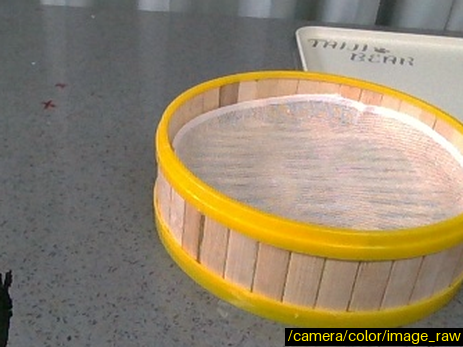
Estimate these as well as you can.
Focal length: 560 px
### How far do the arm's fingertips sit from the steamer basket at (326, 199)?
27.5cm

